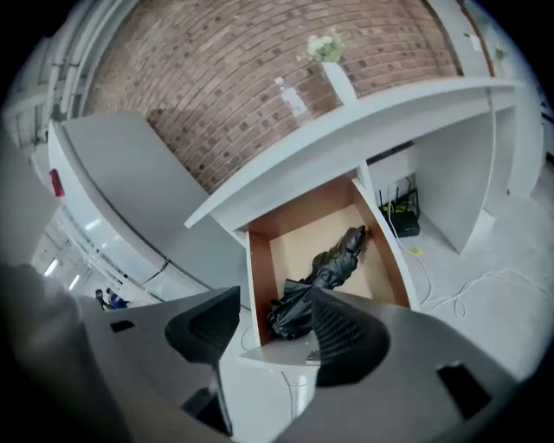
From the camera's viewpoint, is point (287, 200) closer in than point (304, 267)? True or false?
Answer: true
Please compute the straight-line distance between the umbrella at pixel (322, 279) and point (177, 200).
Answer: Somewhere around 67.0 cm.
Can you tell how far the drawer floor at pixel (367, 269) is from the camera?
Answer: About 23.8 cm.
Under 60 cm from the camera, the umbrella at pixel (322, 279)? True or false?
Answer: true
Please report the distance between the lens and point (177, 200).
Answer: I'd estimate 52.6 cm.
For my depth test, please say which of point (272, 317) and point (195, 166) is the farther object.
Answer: Point (195, 166) is more distant.
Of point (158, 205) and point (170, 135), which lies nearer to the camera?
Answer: Closer: point (158, 205)
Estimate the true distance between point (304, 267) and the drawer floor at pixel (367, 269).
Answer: The distance is about 14.8 cm.
